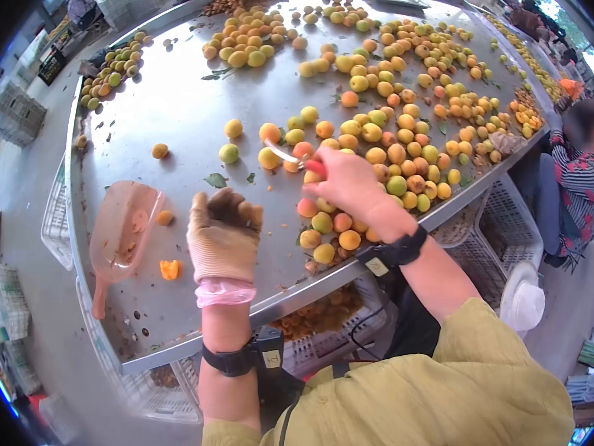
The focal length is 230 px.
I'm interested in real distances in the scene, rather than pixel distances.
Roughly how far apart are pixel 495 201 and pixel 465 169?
1.947 feet

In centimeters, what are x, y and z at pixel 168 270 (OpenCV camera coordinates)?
(-23.8, 8.6, 36.6)

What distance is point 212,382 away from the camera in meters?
0.225

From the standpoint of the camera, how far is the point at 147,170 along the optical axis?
0.411 meters

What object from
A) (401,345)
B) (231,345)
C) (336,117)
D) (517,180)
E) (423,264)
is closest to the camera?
(231,345)

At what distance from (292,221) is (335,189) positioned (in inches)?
4.98

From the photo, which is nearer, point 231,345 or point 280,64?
point 231,345

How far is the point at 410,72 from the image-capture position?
0.495 meters

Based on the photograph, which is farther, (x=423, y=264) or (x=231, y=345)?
(x=423, y=264)

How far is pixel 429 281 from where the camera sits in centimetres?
26.6

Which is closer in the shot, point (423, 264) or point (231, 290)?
point (231, 290)

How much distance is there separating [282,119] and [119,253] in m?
0.449

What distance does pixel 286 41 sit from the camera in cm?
49.2

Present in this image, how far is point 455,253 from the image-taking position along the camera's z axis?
2.616 feet

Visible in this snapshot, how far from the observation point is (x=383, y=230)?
281 millimetres

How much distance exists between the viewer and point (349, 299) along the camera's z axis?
26.31 inches

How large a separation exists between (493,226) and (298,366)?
3.559 feet

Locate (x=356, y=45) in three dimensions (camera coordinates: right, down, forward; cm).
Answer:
(17.0, -54.0, 51.9)

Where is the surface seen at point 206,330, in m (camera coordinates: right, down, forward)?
(-0.108, 0.125, 0.233)

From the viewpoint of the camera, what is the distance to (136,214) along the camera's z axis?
1.278ft

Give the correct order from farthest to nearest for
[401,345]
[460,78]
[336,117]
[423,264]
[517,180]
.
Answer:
[517,180] → [460,78] → [336,117] → [401,345] → [423,264]

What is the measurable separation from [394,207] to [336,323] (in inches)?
20.13

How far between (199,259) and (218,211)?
7.3 centimetres
